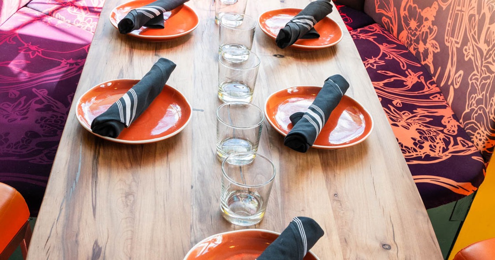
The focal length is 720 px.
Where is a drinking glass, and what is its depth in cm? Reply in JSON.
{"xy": [246, 188], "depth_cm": 103.5}
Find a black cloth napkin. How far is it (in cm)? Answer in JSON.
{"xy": [133, 100], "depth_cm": 121.4}
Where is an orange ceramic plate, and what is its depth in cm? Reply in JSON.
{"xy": [149, 121], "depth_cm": 125.0}
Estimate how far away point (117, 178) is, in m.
1.130
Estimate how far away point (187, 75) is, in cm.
139.6
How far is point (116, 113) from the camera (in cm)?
117.6
